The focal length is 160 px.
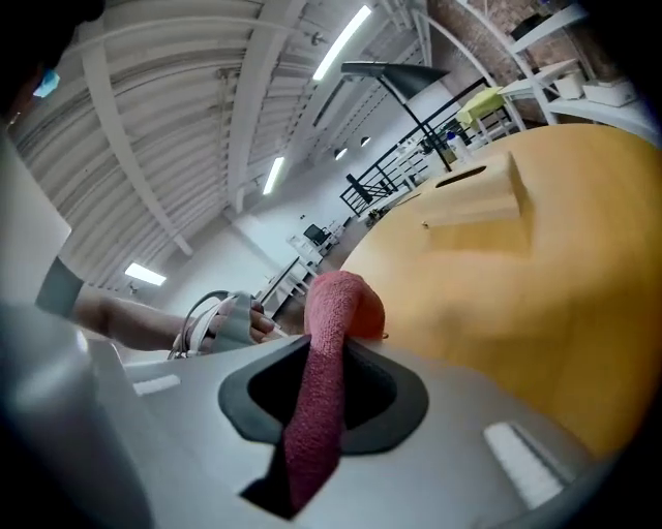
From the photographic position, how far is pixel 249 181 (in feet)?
10.925

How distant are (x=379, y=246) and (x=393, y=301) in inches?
11.33

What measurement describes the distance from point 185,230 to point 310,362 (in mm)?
4127

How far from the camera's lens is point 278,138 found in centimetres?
286.1

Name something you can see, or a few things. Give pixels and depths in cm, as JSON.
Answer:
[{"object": "cloth", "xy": [337, 305], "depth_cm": 10.1}]

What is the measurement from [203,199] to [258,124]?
177.9 centimetres

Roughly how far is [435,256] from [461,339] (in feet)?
0.617

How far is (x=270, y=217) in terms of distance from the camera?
409.3 centimetres

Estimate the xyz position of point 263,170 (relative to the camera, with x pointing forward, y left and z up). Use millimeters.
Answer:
(3455, 1626, 2239)

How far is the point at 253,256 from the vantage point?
3.721m

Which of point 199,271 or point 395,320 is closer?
point 395,320

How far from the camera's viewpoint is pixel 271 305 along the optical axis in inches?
143.57

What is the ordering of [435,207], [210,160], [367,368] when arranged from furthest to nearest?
1. [210,160]
2. [435,207]
3. [367,368]

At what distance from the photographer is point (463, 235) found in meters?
0.261

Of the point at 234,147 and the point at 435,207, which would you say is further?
the point at 234,147

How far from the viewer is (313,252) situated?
4.205m

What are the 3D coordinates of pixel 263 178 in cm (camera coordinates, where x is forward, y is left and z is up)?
(366.4, 170.1, 215.1)

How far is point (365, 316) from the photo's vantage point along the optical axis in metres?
0.113
